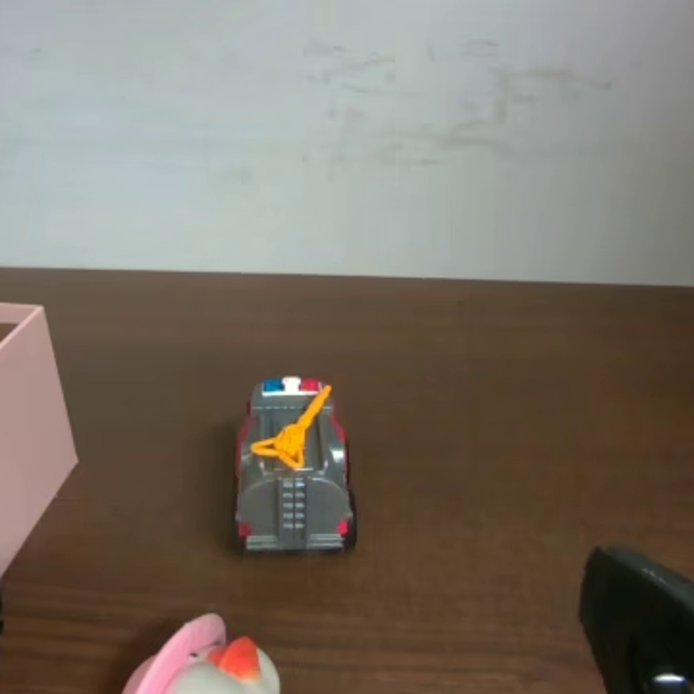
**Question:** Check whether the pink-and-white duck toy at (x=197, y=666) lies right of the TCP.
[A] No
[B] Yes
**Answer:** A

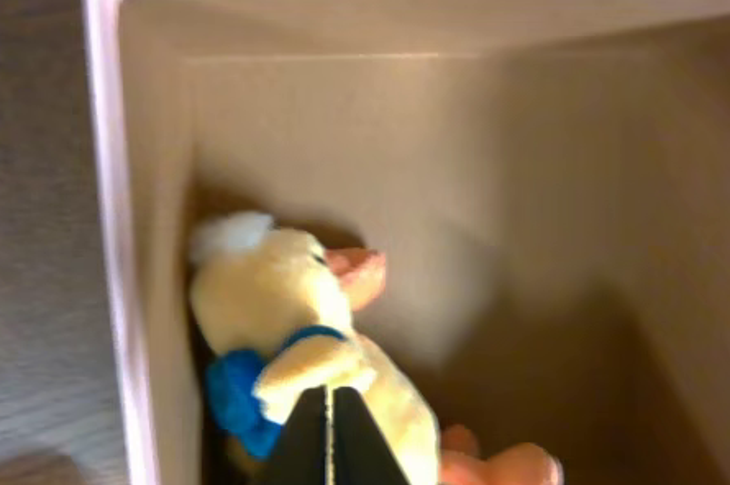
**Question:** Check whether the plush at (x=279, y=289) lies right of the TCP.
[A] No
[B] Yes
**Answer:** A

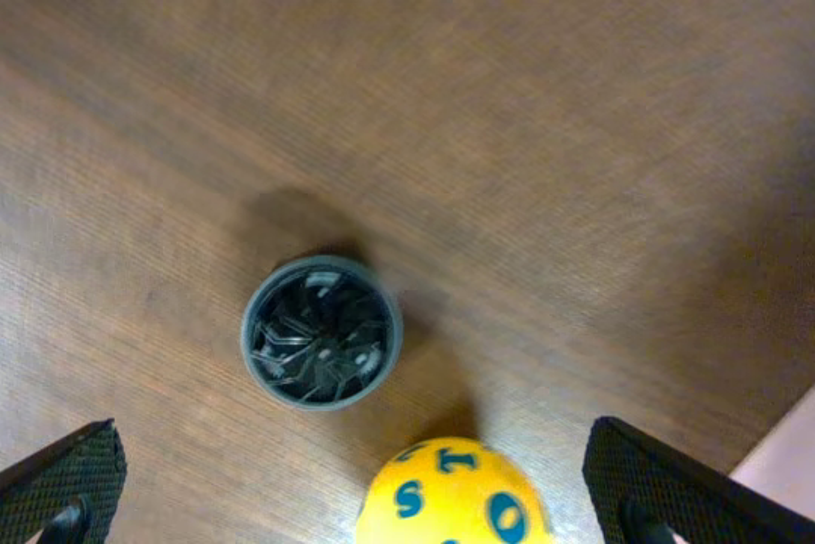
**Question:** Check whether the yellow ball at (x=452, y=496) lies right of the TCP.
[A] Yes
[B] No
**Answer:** A

